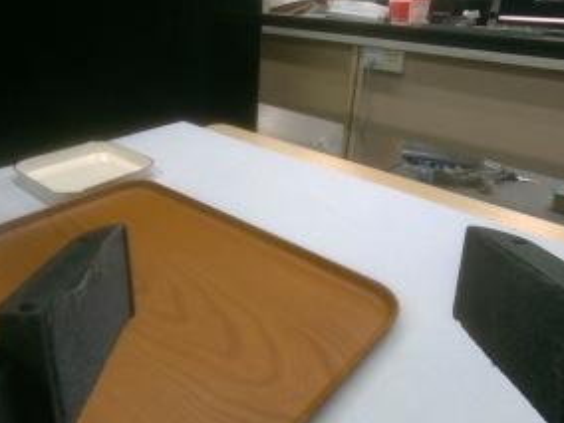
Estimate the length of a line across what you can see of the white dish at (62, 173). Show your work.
Actual size: about 16.7 cm
Edges: (21, 186), (140, 154)
Size in the image = sqrt((140 - 21)^2 + (186 - 154)^2) = 123 px
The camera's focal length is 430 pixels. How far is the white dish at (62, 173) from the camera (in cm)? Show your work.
Distance = focal length * actual size / size in the image = 430 * 16.7 / 123 = 58.4 cm
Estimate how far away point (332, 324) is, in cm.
34.7
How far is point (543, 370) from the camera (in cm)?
7.4
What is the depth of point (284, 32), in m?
1.755
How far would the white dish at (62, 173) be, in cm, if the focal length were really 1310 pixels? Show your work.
Distance = focal length * actual size / size in the image = 1310 * 16.7 / 123 = 177.9 cm
